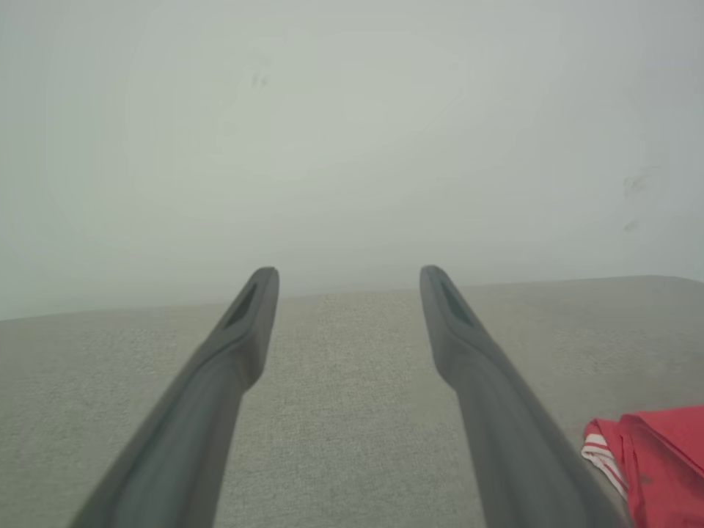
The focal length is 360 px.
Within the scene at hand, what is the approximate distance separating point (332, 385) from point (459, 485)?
12.3 cm

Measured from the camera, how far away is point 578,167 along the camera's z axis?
2.147 feet

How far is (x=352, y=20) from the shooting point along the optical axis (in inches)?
19.49

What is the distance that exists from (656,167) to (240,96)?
794 millimetres

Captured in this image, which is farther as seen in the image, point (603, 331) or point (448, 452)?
point (603, 331)

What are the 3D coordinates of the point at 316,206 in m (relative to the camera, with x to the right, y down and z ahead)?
(-0.060, -0.097, 0.601)

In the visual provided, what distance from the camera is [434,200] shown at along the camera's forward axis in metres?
0.633

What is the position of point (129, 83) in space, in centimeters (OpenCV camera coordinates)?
(-30.7, -25.0, 48.5)

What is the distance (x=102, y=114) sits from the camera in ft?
1.631

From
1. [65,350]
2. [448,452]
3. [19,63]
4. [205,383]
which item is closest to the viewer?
[205,383]

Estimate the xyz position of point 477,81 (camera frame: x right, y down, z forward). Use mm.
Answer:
(201, -294, 558)

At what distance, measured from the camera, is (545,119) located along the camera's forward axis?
604 millimetres

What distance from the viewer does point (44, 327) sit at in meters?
0.399

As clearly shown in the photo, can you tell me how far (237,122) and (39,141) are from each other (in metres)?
0.279

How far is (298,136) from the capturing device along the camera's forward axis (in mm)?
549

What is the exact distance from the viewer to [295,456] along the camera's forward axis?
0.820 feet

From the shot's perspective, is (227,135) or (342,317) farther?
(227,135)

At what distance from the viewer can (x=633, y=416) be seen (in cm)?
25.3

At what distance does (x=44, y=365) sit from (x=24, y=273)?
0.361m

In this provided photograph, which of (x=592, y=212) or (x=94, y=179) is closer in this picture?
(x=94, y=179)

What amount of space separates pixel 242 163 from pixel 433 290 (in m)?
0.524

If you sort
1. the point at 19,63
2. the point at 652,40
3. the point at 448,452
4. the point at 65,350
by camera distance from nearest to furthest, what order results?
the point at 448,452 < the point at 65,350 < the point at 19,63 < the point at 652,40

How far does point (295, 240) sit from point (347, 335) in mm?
287
